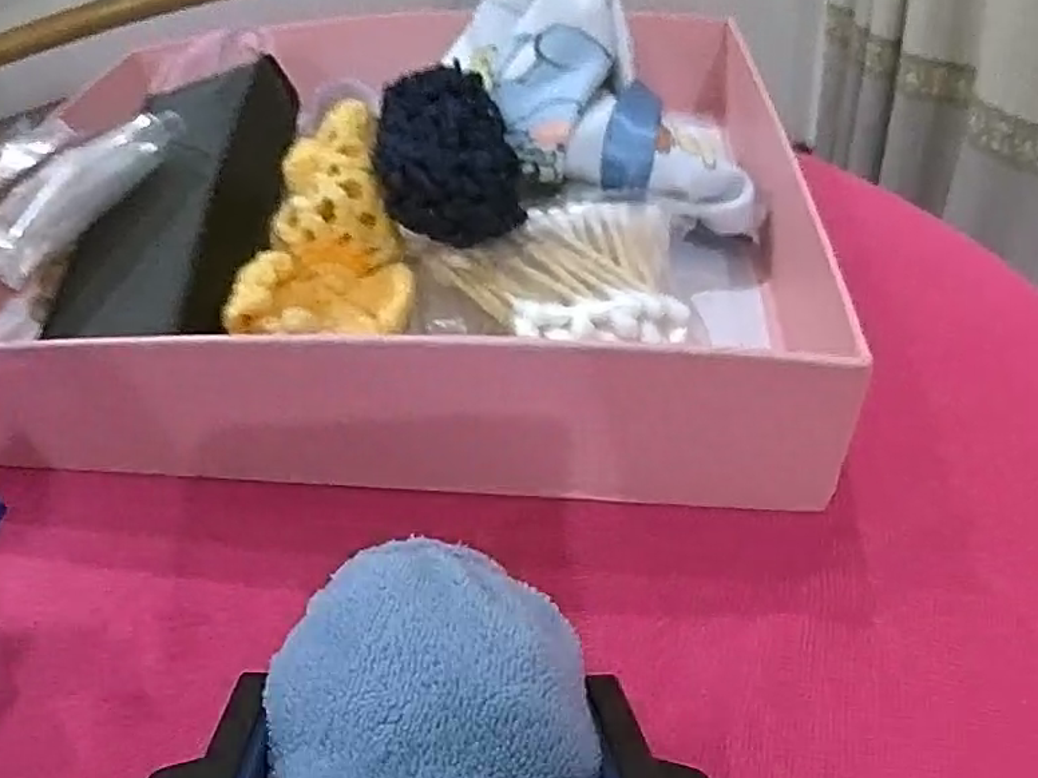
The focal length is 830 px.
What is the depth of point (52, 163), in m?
0.232
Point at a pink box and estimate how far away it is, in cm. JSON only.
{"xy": [748, 429], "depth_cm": 16.8}
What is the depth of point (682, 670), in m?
0.165
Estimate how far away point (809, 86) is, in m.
1.530
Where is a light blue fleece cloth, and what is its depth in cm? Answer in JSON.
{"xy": [435, 761], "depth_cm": 9.0}
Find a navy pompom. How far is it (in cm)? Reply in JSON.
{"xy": [443, 157], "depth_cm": 21.4}
